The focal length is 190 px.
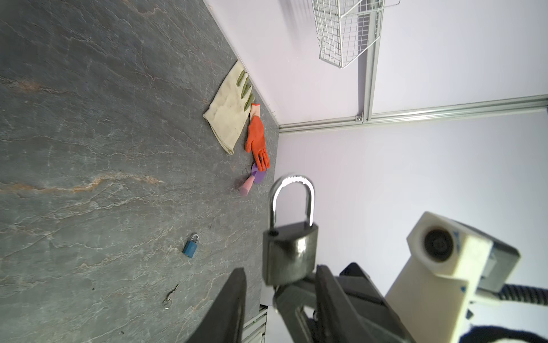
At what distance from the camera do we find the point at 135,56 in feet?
1.003

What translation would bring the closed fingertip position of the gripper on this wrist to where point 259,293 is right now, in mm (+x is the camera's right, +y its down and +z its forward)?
(-64, 368, 596)

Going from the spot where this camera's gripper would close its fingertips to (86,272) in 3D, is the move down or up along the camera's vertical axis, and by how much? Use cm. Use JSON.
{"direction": "down", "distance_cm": 7.3}

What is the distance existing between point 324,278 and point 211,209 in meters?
0.424

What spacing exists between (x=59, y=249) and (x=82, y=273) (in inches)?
1.58

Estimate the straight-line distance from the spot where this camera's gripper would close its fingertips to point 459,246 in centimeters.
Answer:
11.0

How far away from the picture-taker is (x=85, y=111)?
0.812 feet

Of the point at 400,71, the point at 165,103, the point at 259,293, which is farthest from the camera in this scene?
the point at 259,293

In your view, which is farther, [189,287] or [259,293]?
[259,293]

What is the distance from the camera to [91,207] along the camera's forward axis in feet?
0.822

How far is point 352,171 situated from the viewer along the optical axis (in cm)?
80.0

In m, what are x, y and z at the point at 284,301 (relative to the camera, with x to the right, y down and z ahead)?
(0.004, 0.071, 0.111)

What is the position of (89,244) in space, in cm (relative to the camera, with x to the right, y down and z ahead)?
(-24.3, 9.1, 24.8)

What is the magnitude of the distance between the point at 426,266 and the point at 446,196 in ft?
2.407

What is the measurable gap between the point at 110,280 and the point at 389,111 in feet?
3.130

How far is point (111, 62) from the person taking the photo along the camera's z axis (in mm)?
275

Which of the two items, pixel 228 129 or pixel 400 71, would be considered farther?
pixel 400 71

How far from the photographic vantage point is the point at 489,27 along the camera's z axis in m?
0.474

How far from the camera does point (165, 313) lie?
344 millimetres

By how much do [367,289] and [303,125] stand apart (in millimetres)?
837

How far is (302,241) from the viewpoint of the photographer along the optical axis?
10.1 centimetres

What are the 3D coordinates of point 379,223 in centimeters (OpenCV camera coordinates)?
(37.6, 18.9, 70.9)

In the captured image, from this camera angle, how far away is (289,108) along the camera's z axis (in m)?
0.844

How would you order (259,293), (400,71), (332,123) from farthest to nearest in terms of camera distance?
(332,123)
(259,293)
(400,71)

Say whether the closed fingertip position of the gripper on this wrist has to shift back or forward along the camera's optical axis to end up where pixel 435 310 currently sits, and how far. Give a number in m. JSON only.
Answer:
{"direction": "forward", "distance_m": 0.023}

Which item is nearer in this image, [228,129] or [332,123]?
[228,129]

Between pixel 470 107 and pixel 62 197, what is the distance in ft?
3.632
